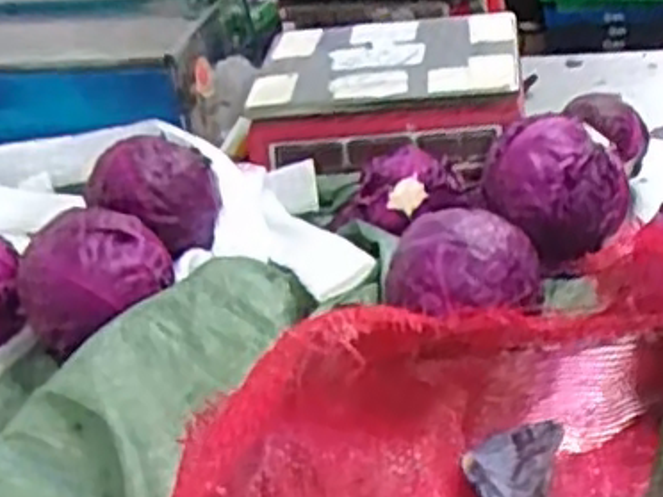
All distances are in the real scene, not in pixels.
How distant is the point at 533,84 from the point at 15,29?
70.2 cm

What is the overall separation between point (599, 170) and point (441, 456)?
0.313 meters

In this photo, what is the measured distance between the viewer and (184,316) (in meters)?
0.905

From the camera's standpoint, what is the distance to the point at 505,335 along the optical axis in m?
0.788

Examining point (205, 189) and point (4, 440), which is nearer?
point (4, 440)

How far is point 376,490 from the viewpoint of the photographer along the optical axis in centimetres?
72.2

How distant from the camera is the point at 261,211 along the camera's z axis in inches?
45.22

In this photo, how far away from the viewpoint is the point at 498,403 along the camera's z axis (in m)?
0.786

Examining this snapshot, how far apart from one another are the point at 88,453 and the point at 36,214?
510 mm

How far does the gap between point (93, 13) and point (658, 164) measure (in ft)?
2.430

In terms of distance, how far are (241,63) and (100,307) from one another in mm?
602

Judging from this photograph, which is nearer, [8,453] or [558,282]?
[8,453]

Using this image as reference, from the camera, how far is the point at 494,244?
818 millimetres

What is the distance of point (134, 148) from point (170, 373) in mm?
267

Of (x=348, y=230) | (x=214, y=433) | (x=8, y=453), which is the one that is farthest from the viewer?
(x=348, y=230)

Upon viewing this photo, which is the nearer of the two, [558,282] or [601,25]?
[558,282]

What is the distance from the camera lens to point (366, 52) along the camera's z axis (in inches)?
48.07

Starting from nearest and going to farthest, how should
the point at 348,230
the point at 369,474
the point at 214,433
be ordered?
1. the point at 214,433
2. the point at 369,474
3. the point at 348,230

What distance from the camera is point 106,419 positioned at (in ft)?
2.592

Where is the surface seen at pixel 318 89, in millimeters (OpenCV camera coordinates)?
(-15, -180, 1175)

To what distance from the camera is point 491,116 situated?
108.3 cm

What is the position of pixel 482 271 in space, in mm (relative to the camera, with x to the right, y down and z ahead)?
(119, 18, 808)

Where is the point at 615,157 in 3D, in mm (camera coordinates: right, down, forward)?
(258, -83, 921)
